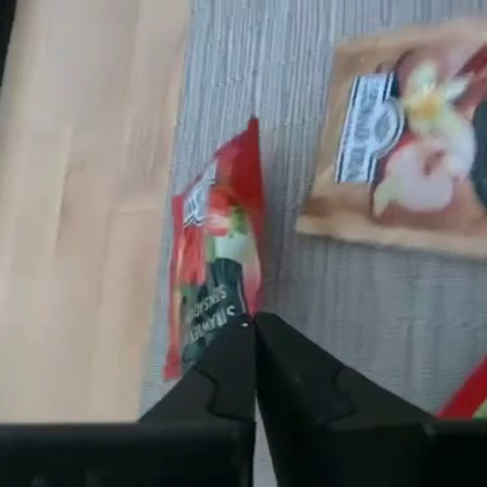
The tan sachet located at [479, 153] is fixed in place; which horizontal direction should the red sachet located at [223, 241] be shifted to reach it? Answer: Right
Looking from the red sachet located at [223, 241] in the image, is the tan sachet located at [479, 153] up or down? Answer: Up
